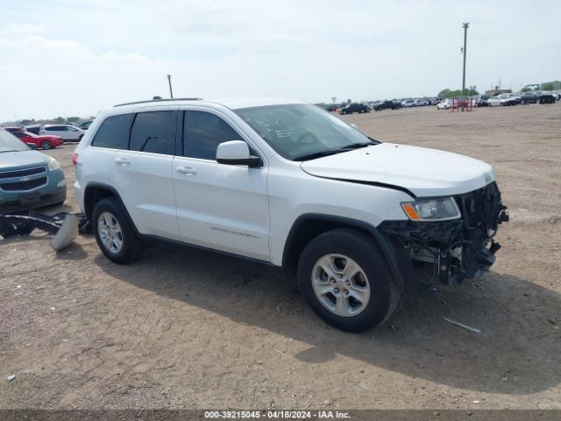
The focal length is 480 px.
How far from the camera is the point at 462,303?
4.33 m

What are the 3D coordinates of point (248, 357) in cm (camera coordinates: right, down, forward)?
(-24, 112, 367)

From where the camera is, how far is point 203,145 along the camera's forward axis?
472cm

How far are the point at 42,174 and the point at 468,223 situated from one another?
7730 mm

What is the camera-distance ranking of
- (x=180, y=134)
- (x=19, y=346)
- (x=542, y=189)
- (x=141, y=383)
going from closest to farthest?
(x=141, y=383) < (x=19, y=346) < (x=180, y=134) < (x=542, y=189)

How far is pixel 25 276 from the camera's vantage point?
222 inches

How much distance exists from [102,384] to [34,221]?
183 inches

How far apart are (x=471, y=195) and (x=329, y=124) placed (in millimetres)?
1799

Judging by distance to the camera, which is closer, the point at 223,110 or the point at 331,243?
the point at 331,243

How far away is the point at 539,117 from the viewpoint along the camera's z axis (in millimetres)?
30328

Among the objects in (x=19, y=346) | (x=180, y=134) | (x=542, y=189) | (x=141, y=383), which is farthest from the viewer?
(x=542, y=189)

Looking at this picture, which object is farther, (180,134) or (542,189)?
(542,189)

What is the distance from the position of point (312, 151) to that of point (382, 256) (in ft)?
4.12

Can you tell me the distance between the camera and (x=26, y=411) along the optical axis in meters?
3.20

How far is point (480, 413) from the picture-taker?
2.90m

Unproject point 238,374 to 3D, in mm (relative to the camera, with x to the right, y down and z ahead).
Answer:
(-298, 1175, 3455)

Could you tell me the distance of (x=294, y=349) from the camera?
148 inches

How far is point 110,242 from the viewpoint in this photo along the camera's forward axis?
5852 mm

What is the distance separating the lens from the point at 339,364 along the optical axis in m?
3.51

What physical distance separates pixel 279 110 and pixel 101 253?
3.20 m

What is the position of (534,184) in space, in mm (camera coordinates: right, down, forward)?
(4634, -472, 8828)

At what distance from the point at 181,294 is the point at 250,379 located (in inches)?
68.8

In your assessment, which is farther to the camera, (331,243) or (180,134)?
(180,134)
